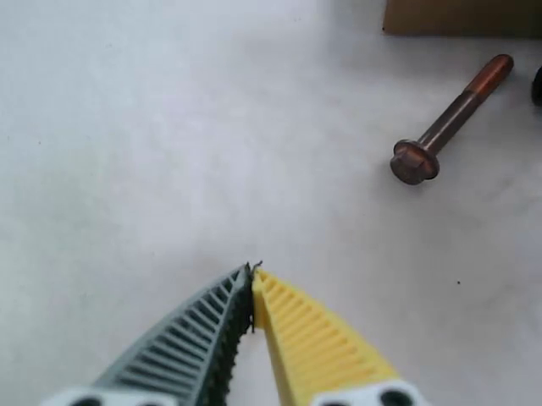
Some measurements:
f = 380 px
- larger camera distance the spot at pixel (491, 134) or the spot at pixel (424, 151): spot at pixel (491, 134)
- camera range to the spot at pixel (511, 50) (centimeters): 17.6
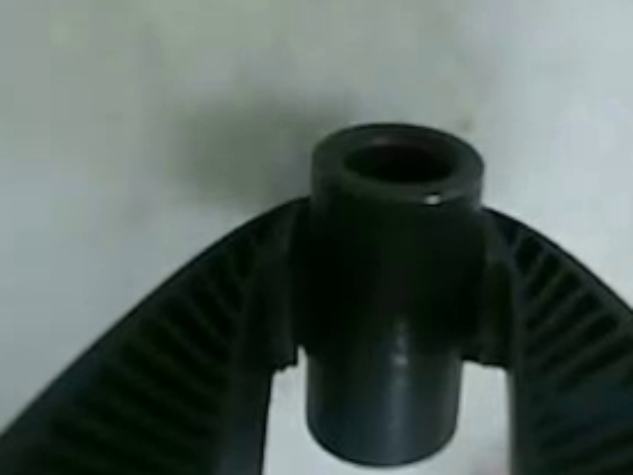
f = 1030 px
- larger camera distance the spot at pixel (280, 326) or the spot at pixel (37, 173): spot at pixel (37, 173)
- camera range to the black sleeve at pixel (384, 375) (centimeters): 12.3
